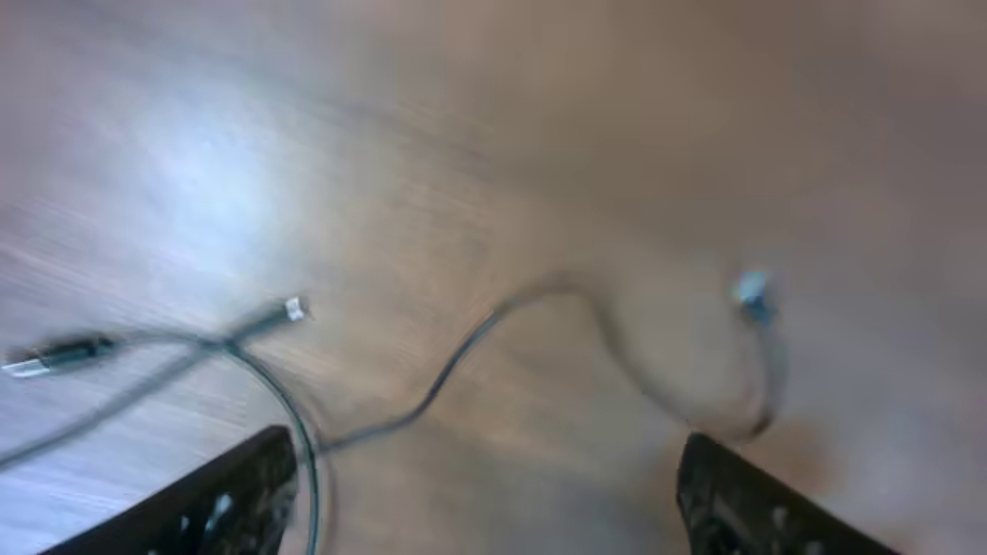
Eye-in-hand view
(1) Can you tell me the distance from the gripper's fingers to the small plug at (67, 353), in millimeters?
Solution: 228 mm
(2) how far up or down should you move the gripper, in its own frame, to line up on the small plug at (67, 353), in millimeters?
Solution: down 55 mm
